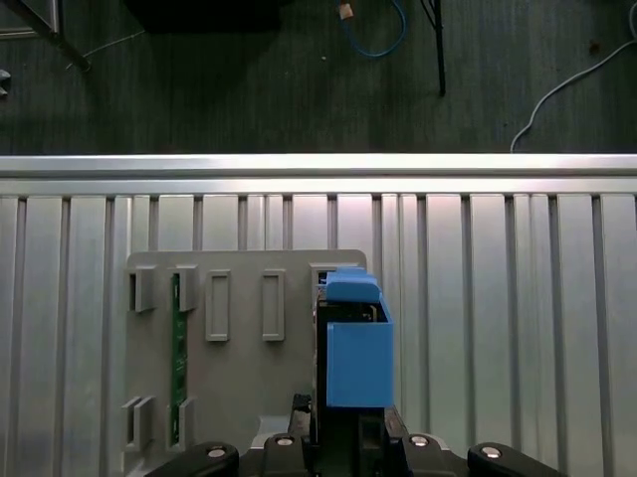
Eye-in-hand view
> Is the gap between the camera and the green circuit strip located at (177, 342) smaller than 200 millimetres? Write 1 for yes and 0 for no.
0
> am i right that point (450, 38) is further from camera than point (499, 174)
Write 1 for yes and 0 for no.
1
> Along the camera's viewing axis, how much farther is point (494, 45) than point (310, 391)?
888 millimetres
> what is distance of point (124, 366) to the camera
338 millimetres
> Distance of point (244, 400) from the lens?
331 millimetres
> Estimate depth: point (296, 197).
350 millimetres
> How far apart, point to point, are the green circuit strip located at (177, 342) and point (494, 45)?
1323 millimetres
